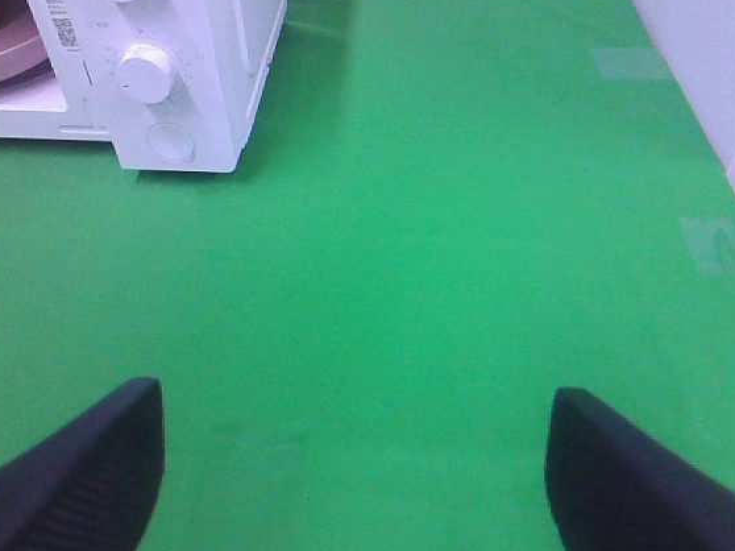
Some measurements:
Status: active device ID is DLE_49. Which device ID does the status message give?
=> The active device ID is DLE_49.
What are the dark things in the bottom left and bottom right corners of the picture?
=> The gripper's fingers
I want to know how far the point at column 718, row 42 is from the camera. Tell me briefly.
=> Somewhere near 57.0 cm.
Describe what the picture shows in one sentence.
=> A mostly empty green surface is seen from above, with part of a white device with round features at the top left and two dark gripper fingers at the bottom corners.
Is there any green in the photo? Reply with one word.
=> Yes
